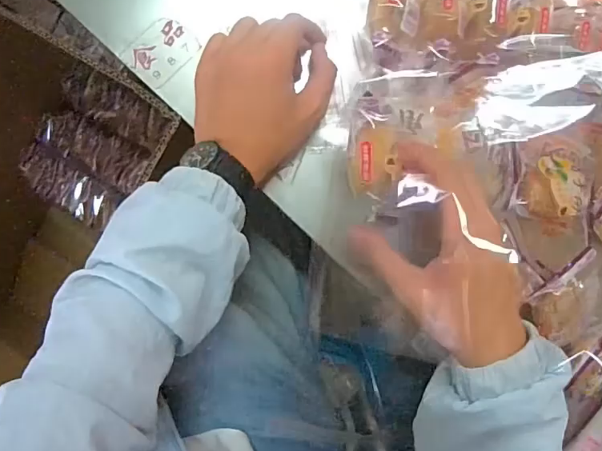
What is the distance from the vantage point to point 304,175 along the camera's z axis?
15.31 inches

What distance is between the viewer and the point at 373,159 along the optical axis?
0.325 meters

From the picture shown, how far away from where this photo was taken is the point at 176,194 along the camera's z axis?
29.3cm

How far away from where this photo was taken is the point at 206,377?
0.462 meters

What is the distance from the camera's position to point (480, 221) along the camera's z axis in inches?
14.41

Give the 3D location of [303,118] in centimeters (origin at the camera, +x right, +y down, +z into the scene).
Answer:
(0.1, -7.5, 34.2)

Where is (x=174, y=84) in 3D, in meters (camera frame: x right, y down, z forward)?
(-0.104, -0.114, 0.380)

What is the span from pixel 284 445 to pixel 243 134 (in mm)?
290

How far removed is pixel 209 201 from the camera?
0.981 ft

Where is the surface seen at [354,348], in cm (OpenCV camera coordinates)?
(5.4, 12.6, 49.2)

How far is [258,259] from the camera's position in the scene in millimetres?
505

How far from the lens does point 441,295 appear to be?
29.9 centimetres

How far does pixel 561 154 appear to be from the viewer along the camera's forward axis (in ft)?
1.252
